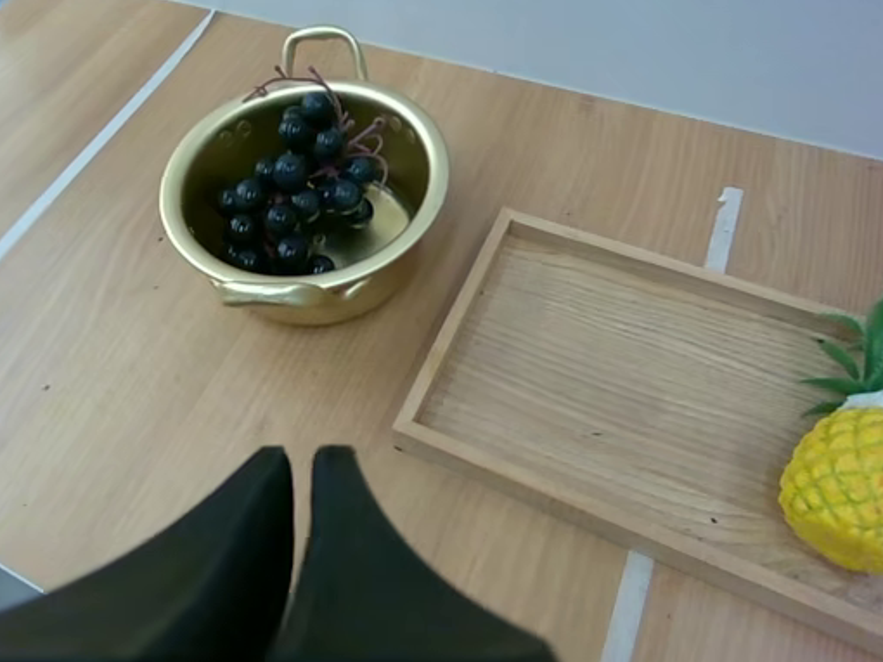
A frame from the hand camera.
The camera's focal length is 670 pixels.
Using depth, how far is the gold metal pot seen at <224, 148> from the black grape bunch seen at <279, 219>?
0.074 m.
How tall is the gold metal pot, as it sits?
0.090 m.
